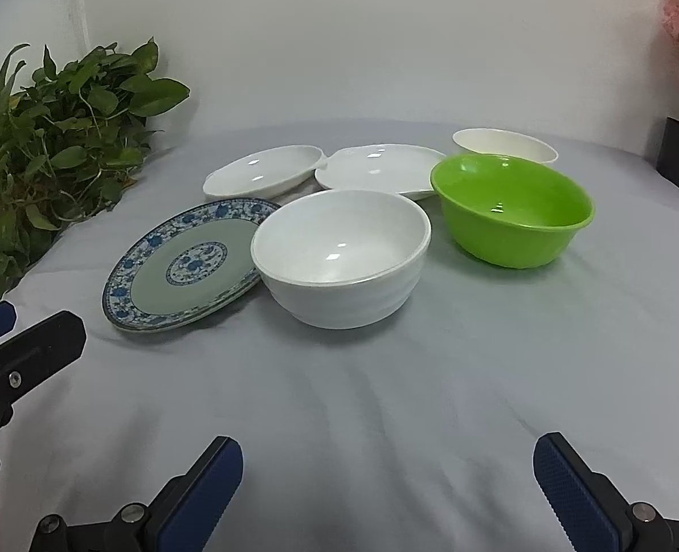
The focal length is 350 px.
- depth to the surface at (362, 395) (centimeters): 19
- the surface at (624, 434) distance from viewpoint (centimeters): 13
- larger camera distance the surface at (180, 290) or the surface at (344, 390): surface at (180, 290)
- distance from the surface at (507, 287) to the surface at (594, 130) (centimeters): 43
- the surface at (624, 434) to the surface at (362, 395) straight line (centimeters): 16
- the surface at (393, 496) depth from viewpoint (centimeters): 14
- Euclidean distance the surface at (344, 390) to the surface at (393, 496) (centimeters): 7
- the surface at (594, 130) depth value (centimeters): 43
